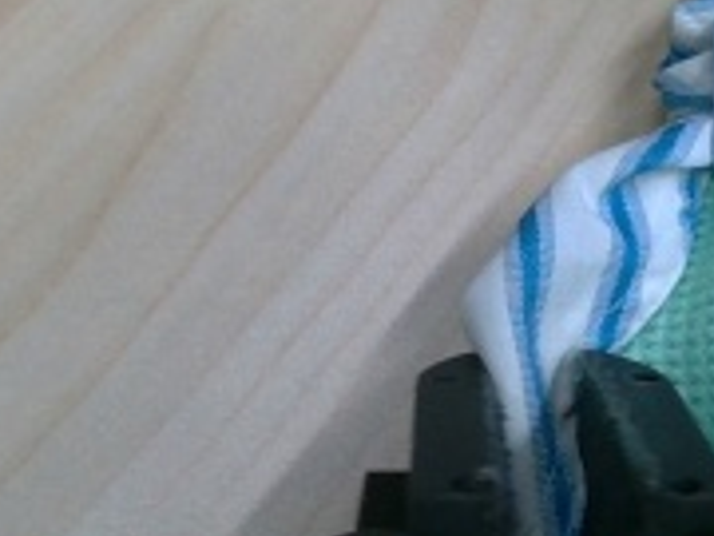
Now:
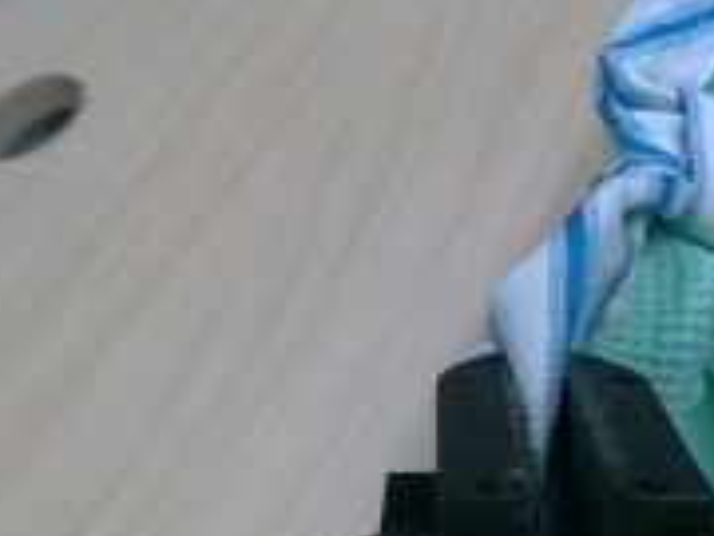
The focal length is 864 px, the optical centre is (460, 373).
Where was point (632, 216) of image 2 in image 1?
moved
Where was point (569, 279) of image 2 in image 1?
moved
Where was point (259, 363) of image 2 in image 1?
[292, 164]
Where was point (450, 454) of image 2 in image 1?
on the gripper
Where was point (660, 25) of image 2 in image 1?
moved
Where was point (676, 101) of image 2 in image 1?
moved
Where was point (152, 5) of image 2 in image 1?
out of view
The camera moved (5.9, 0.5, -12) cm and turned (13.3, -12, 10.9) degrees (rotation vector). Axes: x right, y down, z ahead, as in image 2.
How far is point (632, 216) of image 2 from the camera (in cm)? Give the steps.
Match in image 1: it moved, so can't triangulate
Depth by eye: about 11.5 cm
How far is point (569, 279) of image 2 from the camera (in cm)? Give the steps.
Match in image 1: it moved, so can't triangulate
Depth by eye: about 10.4 cm
